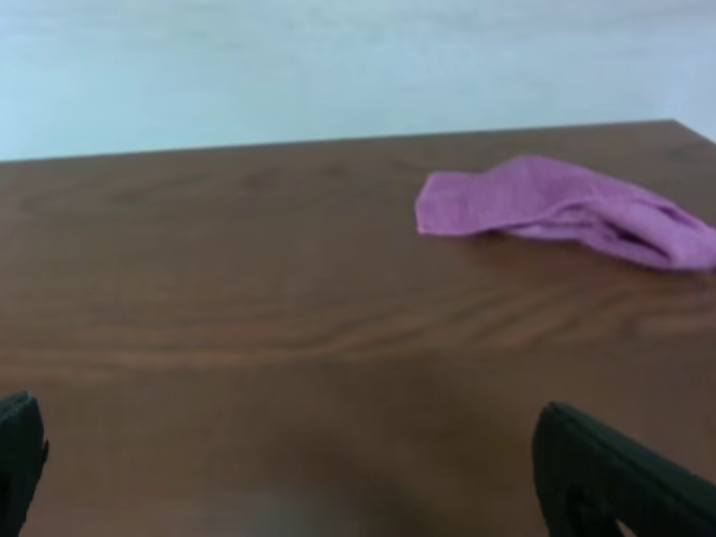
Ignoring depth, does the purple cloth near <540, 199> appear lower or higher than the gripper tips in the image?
Higher

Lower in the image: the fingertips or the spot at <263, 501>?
The spot at <263, 501>

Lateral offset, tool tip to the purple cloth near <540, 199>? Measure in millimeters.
Right by 219 mm

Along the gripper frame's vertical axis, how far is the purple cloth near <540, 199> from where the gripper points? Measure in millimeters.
Down by 67 mm

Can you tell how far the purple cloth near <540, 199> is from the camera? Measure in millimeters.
435 mm

